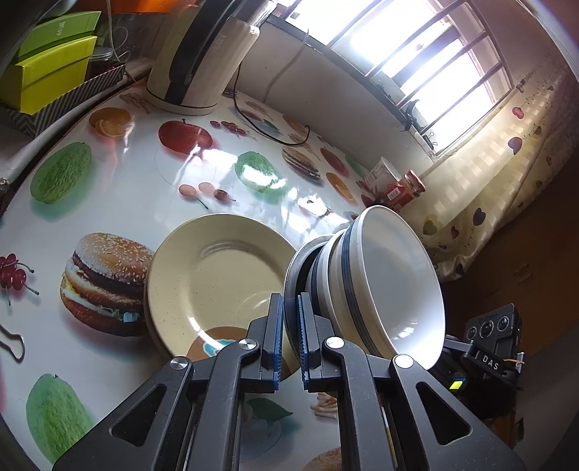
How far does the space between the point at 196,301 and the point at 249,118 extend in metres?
0.388

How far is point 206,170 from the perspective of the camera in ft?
0.840

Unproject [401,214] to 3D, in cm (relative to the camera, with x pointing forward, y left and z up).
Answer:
(68.0, -38.6, 9.8)

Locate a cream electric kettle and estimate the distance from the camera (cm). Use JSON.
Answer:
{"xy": [203, 62], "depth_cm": 22.1}

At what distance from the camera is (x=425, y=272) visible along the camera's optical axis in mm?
160

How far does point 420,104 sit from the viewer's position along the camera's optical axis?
22.10 inches

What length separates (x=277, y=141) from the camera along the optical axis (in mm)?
410

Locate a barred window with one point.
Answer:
(431,54)

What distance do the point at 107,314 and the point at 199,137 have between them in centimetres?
26.1

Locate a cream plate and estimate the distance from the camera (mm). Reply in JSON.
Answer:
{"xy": [217, 286], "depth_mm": 169}

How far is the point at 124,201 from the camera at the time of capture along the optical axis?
0.560 feet

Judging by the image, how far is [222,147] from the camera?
29.7 centimetres

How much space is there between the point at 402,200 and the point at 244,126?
398 mm

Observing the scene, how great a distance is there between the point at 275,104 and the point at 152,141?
40.3 centimetres

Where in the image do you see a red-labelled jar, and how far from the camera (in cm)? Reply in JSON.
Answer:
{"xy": [405, 188], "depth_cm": 47.2}

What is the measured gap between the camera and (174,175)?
0.222 meters

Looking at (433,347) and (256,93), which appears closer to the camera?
(433,347)

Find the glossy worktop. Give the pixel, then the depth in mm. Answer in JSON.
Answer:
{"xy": [119, 203], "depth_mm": 166}

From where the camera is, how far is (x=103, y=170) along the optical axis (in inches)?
6.50

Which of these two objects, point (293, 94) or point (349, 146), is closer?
point (293, 94)

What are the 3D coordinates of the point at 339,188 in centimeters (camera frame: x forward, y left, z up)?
(46.1, -11.0, 11.8)

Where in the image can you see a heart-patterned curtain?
(481, 188)

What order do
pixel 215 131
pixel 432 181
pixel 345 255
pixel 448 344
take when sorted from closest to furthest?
pixel 345 255, pixel 448 344, pixel 215 131, pixel 432 181
